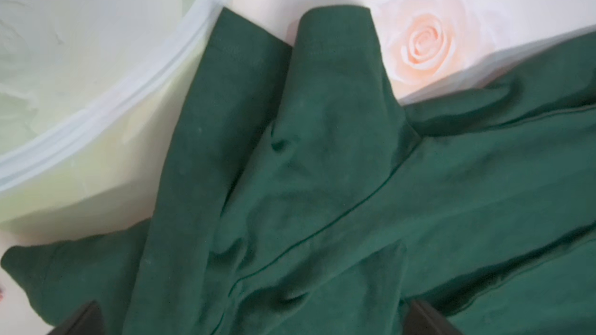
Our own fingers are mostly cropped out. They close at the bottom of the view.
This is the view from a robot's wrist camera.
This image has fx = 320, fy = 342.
- Sideways distance, fingertips to the green cloth located at [525, 201]? Give it in centimetres.
- Right 20.5 cm
- How far does the hand need to go straight ahead to be even with the green cloth located at [525, 201]? Give it in centimetres.
- ~13.5 cm
